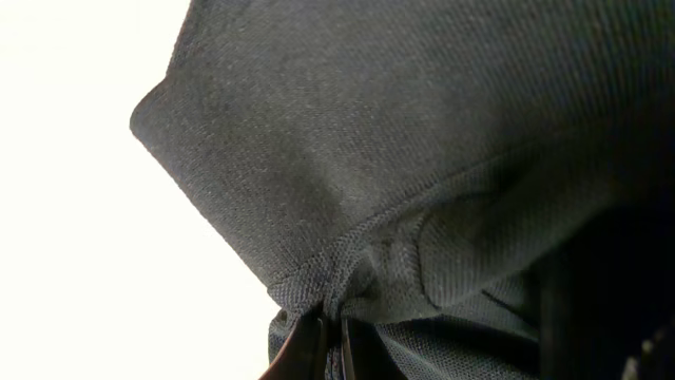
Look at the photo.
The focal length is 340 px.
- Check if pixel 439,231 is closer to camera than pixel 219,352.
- Yes.
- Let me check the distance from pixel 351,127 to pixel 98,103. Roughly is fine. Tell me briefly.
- Close to 78 mm.
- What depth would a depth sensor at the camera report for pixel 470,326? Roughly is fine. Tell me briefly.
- I'd say 113 mm.
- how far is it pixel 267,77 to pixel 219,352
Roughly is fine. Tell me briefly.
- 116 mm or so.
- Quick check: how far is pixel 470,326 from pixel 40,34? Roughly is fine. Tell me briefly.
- About 159 mm.
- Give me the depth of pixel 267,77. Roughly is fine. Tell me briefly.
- 93 mm.
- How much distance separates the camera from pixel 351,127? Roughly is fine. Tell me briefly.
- Depth: 95 mm.
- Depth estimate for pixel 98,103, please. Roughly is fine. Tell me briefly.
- It's about 103 mm away.
